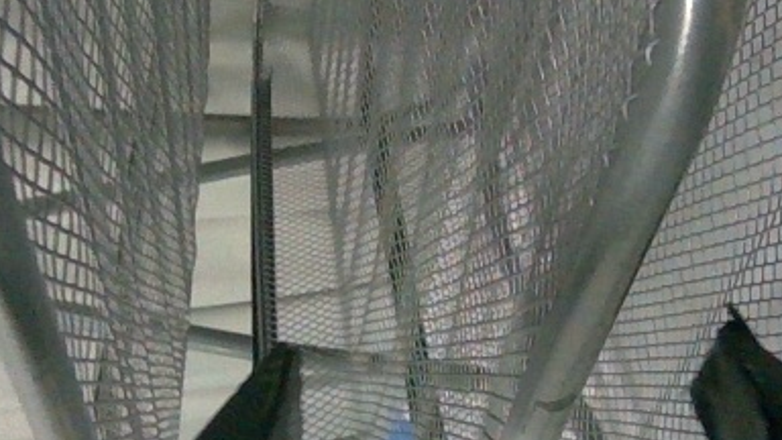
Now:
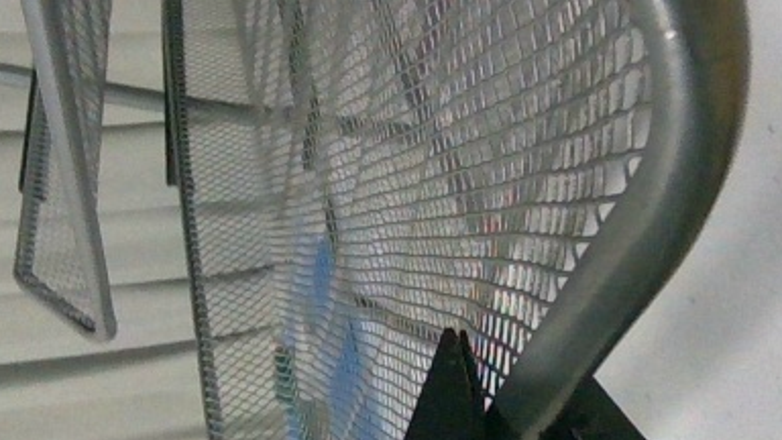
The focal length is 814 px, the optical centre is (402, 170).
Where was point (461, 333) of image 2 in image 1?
on the gripper
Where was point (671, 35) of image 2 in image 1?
moved
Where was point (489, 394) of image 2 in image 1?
on the gripper
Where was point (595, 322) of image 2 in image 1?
on the gripper
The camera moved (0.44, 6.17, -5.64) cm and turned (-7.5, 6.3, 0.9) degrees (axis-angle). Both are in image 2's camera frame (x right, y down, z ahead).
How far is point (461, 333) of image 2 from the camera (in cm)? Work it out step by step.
Match in image 1: it moves with the camera, so can't triangulate
Estimated depth: about 9.2 cm
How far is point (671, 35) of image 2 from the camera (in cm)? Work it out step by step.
Match in image 1: it moved, so can't triangulate
Estimated depth: about 6.7 cm
